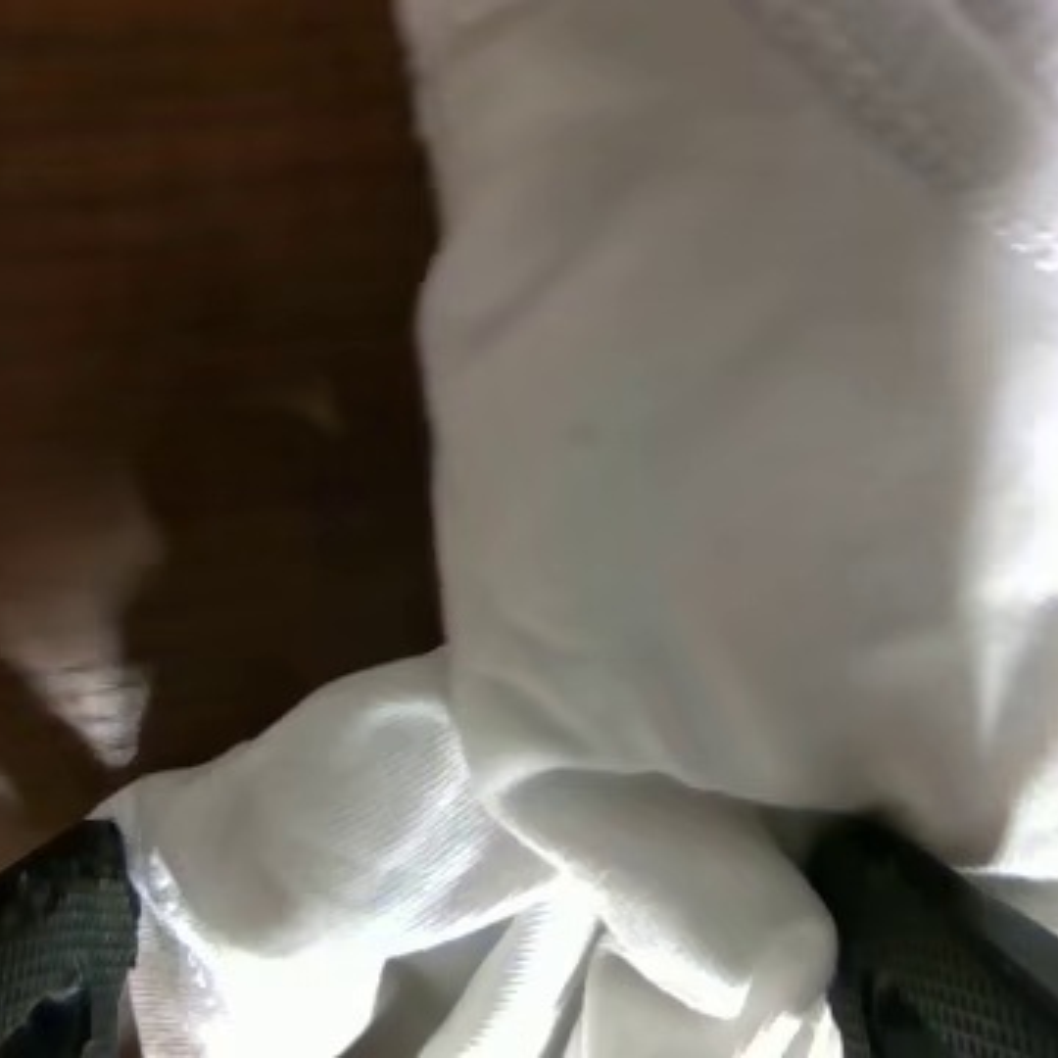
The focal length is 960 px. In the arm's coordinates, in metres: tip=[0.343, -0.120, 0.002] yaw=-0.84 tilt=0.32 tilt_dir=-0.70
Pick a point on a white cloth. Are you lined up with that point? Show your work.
White cloth: at (918, 327)
Where the gripper would land: (467, 868)
Error right in the picture ≈ 0.040 m
Error up in the picture ≈ 0.052 m
Picture right, in the arm's axes = (cos(yaw), sin(yaw)) = (cos(-0.84), sin(-0.84)) = (0.667, -0.745)
Picture up, in the arm's axes = (-sin(yaw), cos(yaw)) = (0.745, 0.667)
Move = error right × picture right + error up × picture up = 0.040 × (0.667, -0.745) + 0.052 × (0.745, 0.667) = (0.065, 0.005) m
New position = tip + move = (0.343, -0.120) + (0.065, 0.005) = (0.408, -0.115) m
Distance to move = √(0.065² + 0.005²) = 0.065 m
Lined up (within 0.02 m)? 0.065 ≥ 0.02, so no
